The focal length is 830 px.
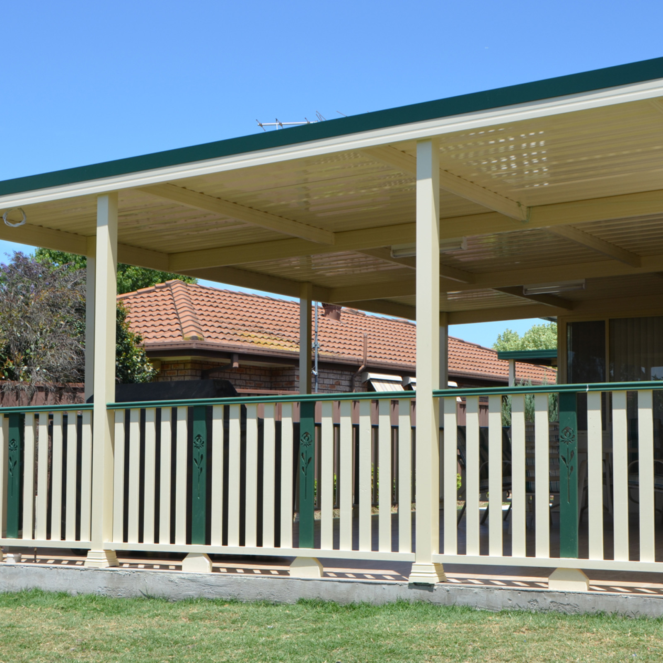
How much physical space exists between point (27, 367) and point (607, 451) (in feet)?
27.5

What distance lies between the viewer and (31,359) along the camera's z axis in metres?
12.4

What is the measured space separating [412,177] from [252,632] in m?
3.40

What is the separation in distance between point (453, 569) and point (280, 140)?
10.3 feet

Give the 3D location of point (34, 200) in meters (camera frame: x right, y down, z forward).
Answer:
(-2.33, -1.03, 6.55)

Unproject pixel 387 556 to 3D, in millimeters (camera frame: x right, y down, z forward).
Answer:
(340, 1373, 5086)

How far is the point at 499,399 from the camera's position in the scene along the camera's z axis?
500cm

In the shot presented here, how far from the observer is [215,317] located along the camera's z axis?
1797cm

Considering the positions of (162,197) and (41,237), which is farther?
(41,237)

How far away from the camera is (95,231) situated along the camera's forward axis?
25.8 ft

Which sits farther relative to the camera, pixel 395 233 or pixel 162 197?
pixel 395 233

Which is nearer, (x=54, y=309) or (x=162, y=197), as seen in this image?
(x=162, y=197)

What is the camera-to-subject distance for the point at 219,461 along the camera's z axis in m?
5.74

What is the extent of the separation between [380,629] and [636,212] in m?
3.80

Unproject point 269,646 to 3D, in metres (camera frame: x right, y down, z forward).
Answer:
(-0.33, 1.66, 4.40)

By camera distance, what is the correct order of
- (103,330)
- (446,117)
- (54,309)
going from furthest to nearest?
(54,309) → (103,330) → (446,117)

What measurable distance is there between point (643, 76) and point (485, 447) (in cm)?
448

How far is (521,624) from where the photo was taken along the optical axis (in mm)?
4477

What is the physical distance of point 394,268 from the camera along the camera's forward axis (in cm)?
984

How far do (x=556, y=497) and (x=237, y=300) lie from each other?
1316 centimetres

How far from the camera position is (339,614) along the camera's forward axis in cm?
497

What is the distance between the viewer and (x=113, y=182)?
20.1 feet

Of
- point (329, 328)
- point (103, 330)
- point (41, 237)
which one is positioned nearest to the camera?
point (103, 330)
